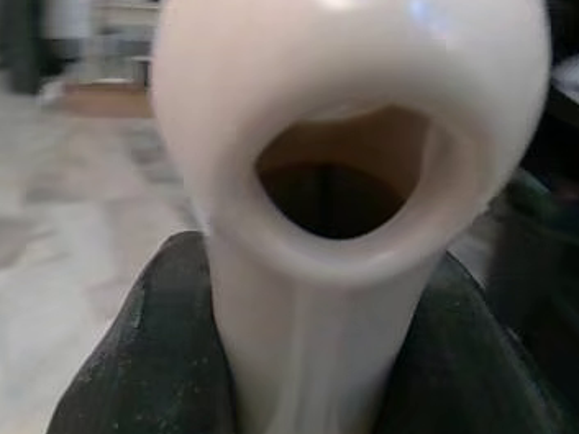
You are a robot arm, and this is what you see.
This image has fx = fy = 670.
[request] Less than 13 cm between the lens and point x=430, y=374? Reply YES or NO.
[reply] YES
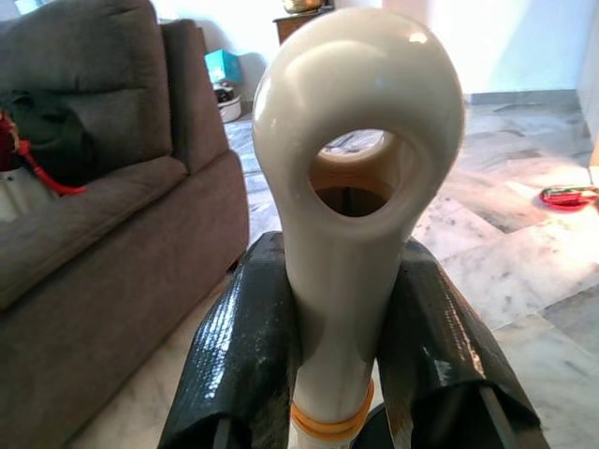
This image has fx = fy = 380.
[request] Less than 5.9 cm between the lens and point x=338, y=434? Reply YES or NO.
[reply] NO
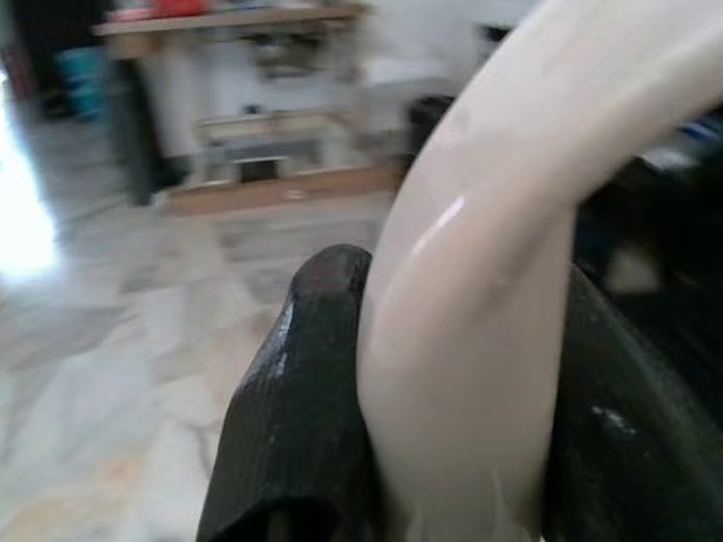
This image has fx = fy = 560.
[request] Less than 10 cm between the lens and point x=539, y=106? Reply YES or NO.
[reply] YES
